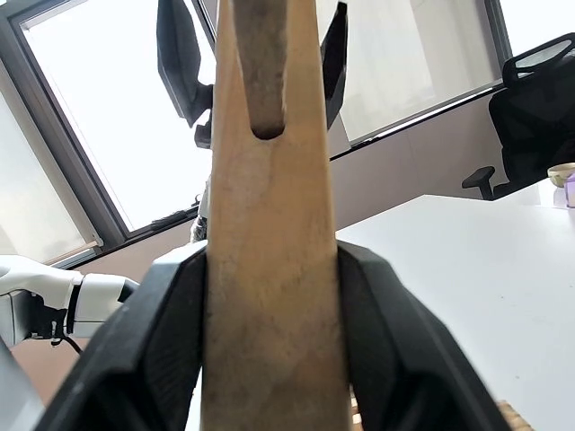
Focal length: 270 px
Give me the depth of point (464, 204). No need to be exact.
29 inches

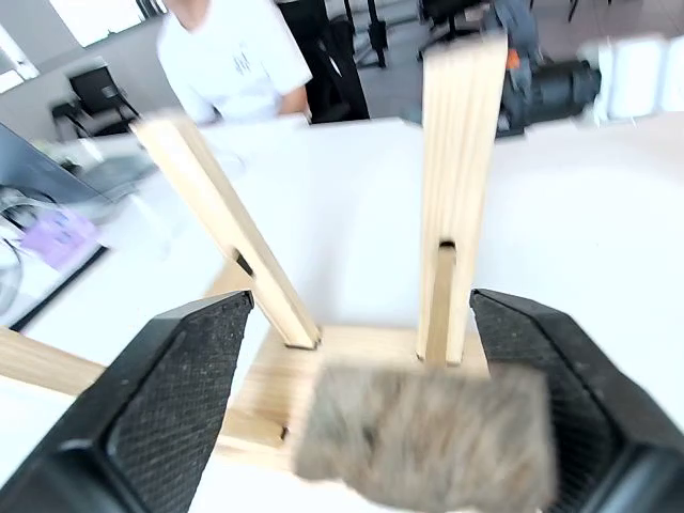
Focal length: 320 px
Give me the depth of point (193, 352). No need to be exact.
3 inches

